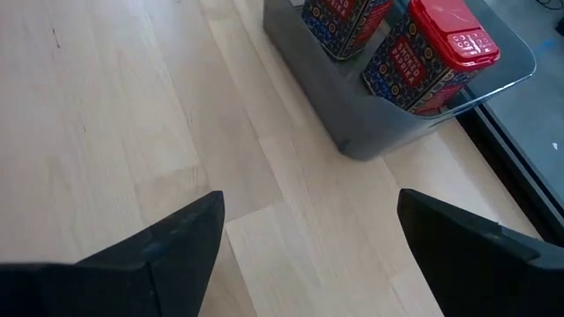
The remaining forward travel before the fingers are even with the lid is 10.6 centimeters.
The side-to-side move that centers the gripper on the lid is 11.3 centimeters to the right.
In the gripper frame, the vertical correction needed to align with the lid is 5.8 centimeters up.
